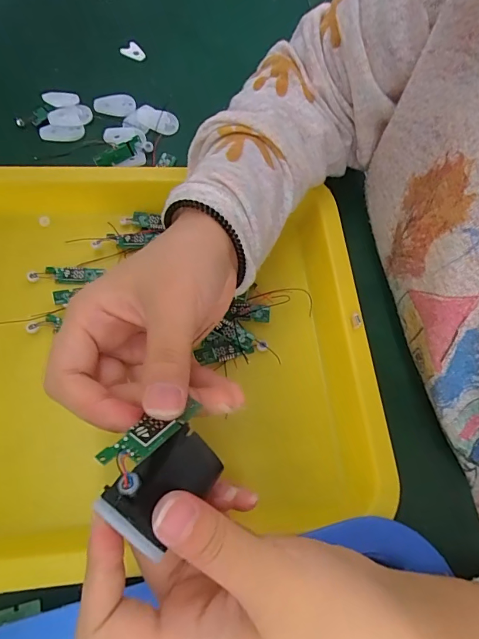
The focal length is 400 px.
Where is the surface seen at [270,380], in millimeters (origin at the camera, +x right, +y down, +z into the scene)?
(21, 42, 282)

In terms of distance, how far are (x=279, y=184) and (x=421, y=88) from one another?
0.091 metres

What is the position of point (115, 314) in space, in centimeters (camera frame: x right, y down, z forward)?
(-5.4, -0.2, 17.6)

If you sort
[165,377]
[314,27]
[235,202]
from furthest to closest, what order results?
[314,27] → [235,202] → [165,377]

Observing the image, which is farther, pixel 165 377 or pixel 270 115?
pixel 270 115

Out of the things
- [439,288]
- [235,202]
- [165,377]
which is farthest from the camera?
[439,288]

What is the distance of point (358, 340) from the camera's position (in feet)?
0.889

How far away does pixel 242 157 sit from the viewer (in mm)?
231

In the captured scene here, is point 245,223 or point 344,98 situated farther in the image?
point 344,98

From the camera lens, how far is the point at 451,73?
0.697 ft

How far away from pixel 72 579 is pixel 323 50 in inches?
13.45

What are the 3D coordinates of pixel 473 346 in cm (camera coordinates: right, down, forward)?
(13.5, 1.5, 23.8)

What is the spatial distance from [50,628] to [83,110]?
14.31 inches

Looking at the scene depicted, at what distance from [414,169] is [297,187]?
76 millimetres

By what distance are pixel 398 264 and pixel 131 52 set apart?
330mm

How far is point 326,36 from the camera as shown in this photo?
0.258m

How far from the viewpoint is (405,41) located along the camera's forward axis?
0.220 metres

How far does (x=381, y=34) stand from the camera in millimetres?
224

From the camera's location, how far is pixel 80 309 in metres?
0.171

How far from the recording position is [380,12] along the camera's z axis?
0.714 feet

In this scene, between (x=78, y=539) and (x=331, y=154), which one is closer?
(x=78, y=539)

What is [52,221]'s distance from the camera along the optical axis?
306 millimetres

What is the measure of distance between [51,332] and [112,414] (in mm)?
146
